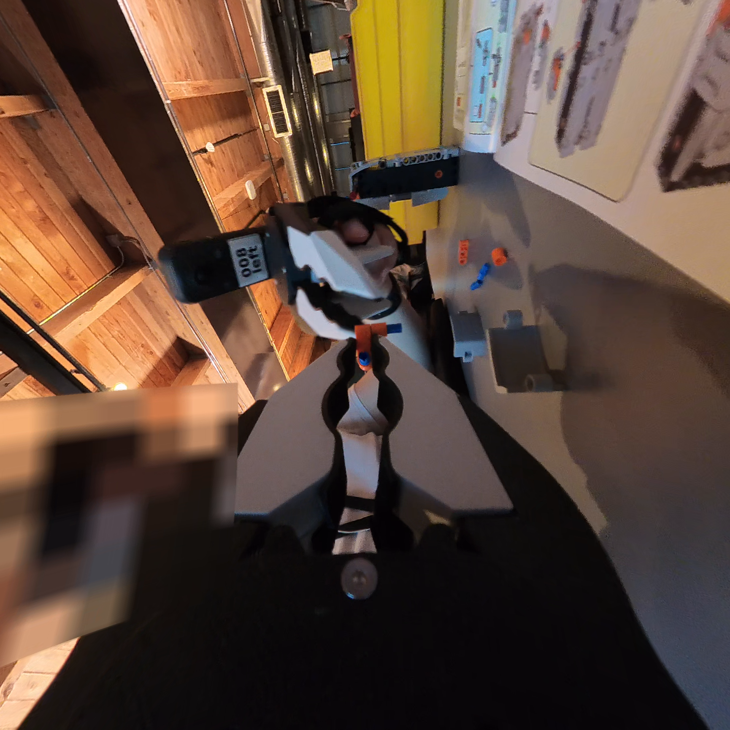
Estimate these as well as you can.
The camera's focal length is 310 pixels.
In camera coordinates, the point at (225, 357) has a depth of 388.3 centimeters.
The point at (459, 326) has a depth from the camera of 25.9 centimeters.
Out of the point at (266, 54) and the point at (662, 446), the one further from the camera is the point at (266, 54).
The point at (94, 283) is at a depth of 273.6 centimeters.
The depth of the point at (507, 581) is 5.0 centimeters.
